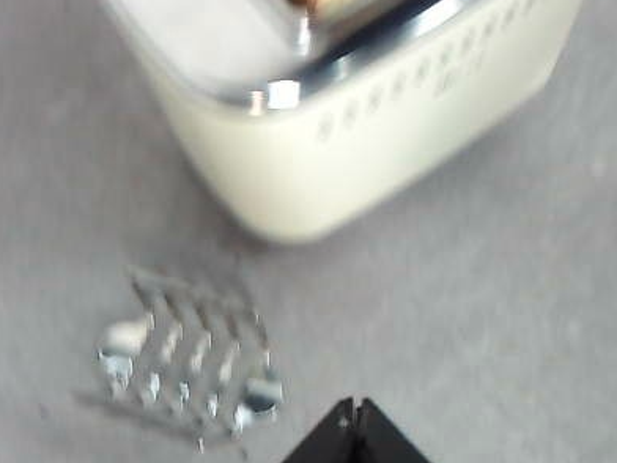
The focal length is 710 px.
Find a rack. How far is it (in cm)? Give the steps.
Position in the image: (184, 374)
Opposite edges: (111, 325), (282, 397)
Apparent span = sqrt((282 - 111)^2 + (397 - 325)^2) = 186 px
Actual span: about 11.8 cm
Depth = focal length * actual span / apparent span = 710 * 11.8 / 186 = 45.0 cm
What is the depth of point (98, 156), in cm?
48.8
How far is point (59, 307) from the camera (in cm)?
45.3
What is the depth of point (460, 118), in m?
0.417
